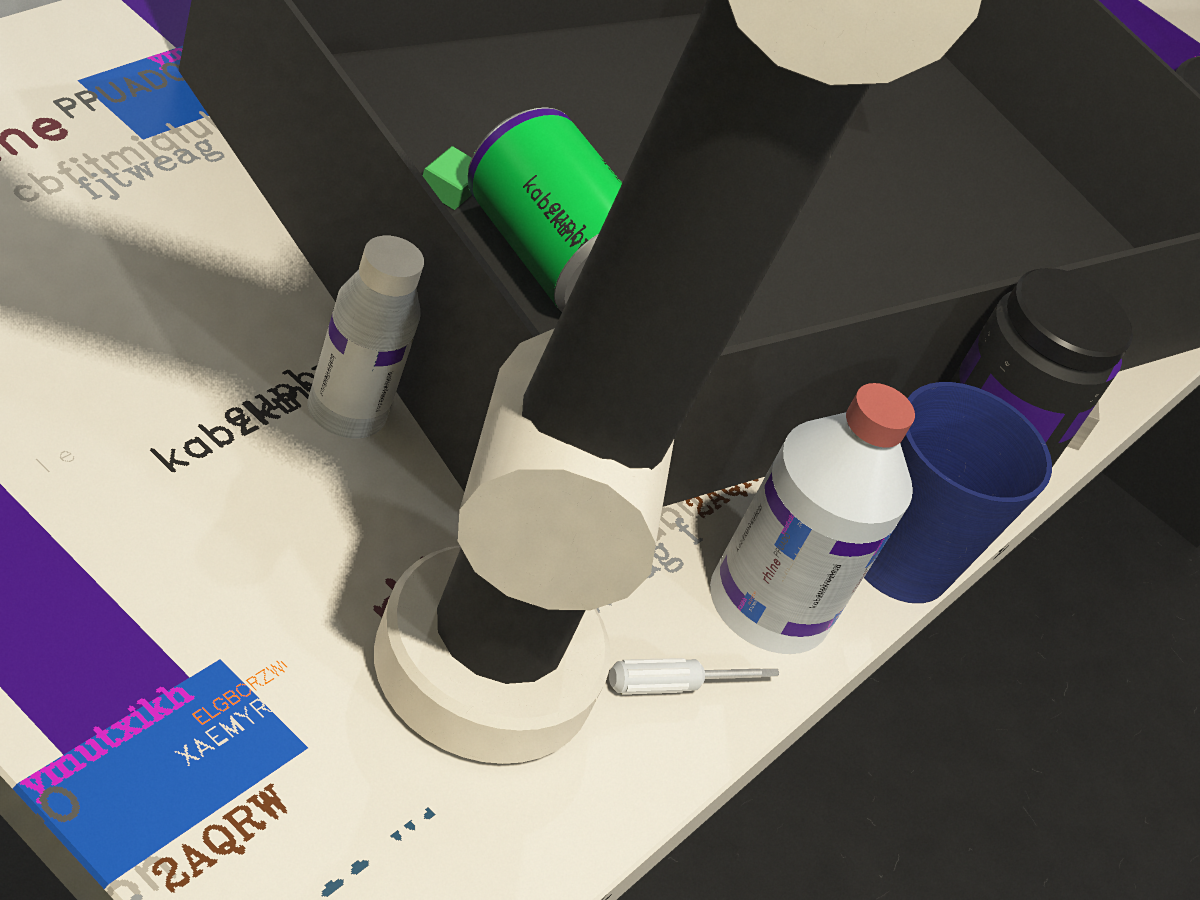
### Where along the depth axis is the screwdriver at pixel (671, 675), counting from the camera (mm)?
937 millimetres.

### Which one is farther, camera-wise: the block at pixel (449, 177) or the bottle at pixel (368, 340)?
The block.

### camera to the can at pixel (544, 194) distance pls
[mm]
1086 millimetres.

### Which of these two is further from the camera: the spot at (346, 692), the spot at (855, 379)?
The spot at (855, 379).

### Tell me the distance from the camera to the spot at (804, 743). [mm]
2115 millimetres.

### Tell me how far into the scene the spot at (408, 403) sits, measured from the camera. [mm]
1027 millimetres.

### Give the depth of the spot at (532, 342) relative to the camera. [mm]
831 millimetres.

